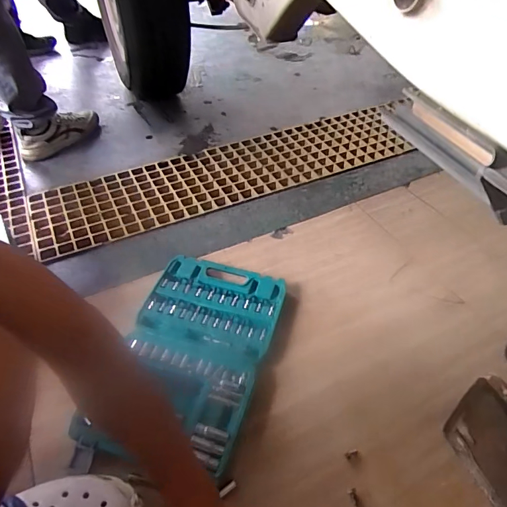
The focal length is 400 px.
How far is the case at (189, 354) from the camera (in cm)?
69.1
